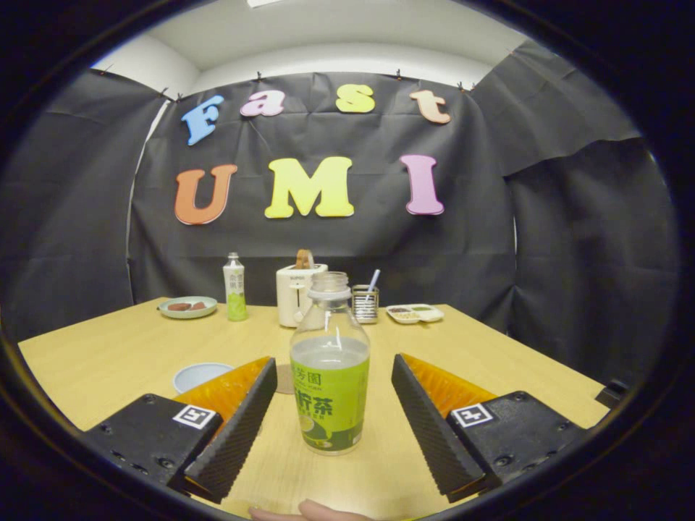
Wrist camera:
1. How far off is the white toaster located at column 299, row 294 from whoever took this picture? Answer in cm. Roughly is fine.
52 cm
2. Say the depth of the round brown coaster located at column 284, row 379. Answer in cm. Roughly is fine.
30 cm
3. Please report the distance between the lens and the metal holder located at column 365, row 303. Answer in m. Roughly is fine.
0.60 m
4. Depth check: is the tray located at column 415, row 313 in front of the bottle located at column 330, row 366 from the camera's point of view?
no
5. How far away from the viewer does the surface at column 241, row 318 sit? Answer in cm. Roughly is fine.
56 cm
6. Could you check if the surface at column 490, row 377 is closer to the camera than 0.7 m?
yes
